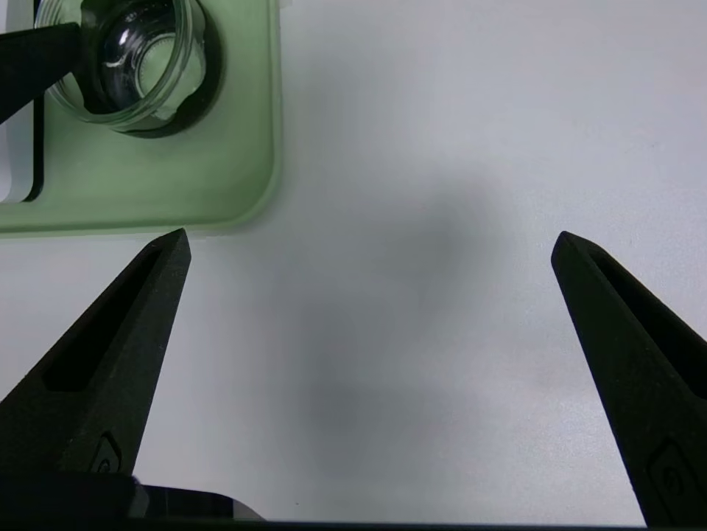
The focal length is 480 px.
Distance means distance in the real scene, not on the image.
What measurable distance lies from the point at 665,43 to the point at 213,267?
0.229 metres

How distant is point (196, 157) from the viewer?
0.248 m

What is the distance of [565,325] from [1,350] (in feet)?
1.042

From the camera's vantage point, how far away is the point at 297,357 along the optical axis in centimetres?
24.2

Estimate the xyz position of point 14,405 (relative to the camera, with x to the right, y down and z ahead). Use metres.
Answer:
(-0.048, 0.020, 0.065)

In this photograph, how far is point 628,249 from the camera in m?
0.211

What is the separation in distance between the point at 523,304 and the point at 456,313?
3.0 centimetres

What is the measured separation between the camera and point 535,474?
22.2cm

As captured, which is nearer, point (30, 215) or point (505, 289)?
point (505, 289)

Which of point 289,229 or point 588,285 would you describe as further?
point 289,229

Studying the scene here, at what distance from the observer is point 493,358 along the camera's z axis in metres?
0.224

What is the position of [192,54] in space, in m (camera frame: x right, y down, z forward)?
(-0.072, -0.094, 0.208)

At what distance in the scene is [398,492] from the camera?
0.770 ft

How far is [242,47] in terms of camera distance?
0.790ft

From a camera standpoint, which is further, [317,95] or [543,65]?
[317,95]

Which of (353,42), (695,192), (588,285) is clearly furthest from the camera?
(353,42)

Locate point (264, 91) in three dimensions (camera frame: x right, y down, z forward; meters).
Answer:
(-0.045, -0.088, 0.240)

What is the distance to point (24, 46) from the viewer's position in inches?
5.91

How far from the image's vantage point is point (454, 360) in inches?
8.95

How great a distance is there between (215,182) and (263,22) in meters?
0.084

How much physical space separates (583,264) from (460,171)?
124mm

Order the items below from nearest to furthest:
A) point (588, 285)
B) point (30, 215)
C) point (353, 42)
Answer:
point (588, 285) → point (353, 42) → point (30, 215)

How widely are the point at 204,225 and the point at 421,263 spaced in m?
0.113
